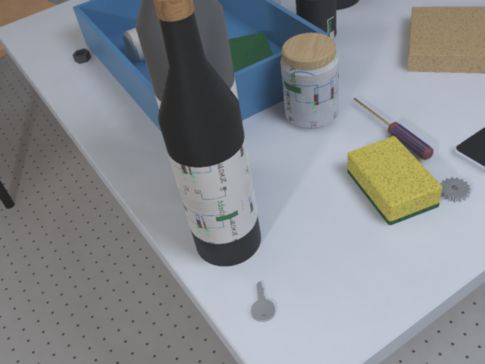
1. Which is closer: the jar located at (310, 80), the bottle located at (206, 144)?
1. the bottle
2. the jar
1. the bottle
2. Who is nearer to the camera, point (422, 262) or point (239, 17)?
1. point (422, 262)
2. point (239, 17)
1. point (422, 262)
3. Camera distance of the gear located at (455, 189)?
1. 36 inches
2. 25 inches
2. 25 inches
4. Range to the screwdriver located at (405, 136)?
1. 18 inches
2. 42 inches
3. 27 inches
3. 27 inches
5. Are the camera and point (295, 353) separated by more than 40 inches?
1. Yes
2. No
2. No
